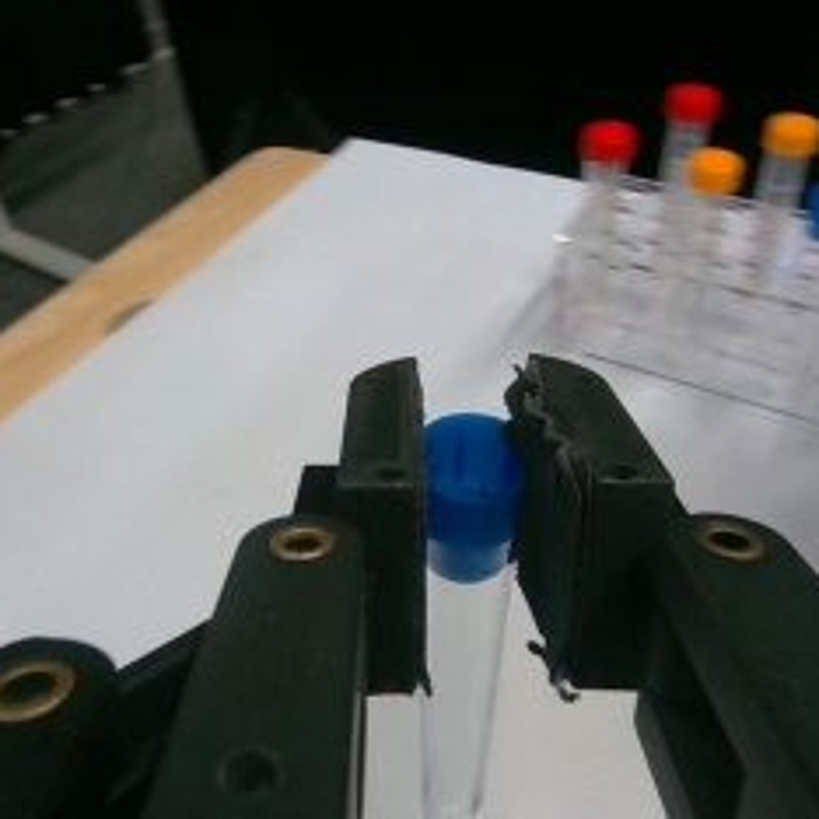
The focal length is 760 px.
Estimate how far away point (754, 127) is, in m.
0.96
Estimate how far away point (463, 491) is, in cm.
9.1
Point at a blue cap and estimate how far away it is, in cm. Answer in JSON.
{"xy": [474, 467], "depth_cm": 9.4}
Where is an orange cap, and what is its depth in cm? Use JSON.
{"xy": [792, 131], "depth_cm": 34.2}
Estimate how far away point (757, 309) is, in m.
0.39
